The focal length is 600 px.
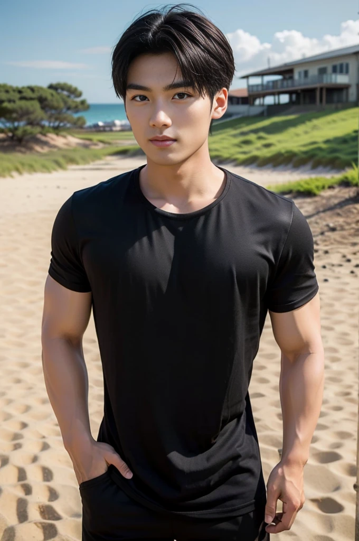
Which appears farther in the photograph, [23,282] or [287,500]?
[23,282]

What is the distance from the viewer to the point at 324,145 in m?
22.6

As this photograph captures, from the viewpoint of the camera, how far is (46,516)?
2879 millimetres

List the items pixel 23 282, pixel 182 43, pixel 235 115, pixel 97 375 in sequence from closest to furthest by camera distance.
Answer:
pixel 182 43 → pixel 97 375 → pixel 23 282 → pixel 235 115

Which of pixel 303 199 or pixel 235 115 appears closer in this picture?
pixel 303 199

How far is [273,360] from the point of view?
508cm

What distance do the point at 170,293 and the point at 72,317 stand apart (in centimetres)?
29

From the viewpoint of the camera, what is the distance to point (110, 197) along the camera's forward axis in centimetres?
144

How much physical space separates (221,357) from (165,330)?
149 mm

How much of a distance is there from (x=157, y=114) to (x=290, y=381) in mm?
721

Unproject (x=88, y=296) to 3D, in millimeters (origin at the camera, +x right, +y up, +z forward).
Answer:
(-227, -65, 1503)

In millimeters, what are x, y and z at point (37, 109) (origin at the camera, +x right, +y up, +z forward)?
(-8292, 9404, 35312)

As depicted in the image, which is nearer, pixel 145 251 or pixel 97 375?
pixel 145 251

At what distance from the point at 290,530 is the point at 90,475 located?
5.57 ft

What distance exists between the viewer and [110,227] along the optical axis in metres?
1.39

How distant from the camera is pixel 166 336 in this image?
1379mm

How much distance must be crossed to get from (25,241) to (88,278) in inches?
312

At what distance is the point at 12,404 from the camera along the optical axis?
4238 mm

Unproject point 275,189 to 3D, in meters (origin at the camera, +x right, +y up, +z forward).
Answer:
(2.10, 1.76, 13.23)

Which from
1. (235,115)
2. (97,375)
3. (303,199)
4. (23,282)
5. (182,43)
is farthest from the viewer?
(235,115)

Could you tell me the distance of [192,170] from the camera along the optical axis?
1.48 metres

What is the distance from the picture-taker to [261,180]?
63.3ft

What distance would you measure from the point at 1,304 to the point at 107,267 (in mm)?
5480
